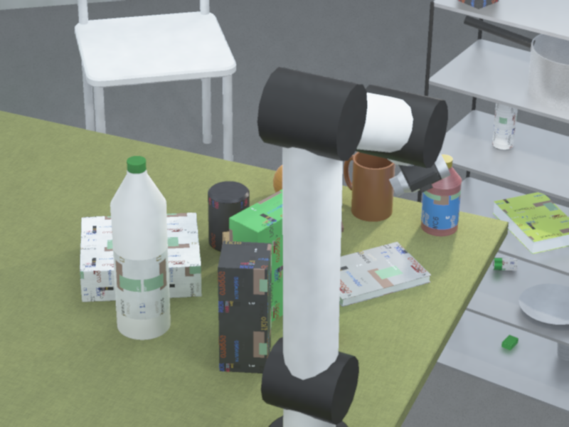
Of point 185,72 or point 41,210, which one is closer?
point 41,210

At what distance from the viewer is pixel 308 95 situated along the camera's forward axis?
187.4 cm

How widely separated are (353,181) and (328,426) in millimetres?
714

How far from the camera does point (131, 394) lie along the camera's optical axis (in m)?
2.35

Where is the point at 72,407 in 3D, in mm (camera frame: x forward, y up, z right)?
(2318, -297, -324)

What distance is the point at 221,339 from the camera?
2.37 meters

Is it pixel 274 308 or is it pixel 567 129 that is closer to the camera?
pixel 274 308

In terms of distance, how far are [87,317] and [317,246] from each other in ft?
2.18

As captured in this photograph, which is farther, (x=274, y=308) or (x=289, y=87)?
(x=274, y=308)

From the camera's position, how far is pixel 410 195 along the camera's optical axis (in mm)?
4706

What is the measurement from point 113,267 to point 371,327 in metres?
0.44

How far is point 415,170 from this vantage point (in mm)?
2284

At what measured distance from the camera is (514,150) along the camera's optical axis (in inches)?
145.92

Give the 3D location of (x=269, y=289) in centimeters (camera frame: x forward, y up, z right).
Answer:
(234.7, -11.8, -2.4)

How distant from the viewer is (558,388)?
12.701ft

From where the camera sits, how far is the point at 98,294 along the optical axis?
2.55 m

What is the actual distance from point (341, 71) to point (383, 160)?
8.786 ft

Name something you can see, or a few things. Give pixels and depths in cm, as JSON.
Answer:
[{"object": "mug", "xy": [370, 186], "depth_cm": 275.0}, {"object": "book", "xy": [378, 273], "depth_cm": 261.4}]
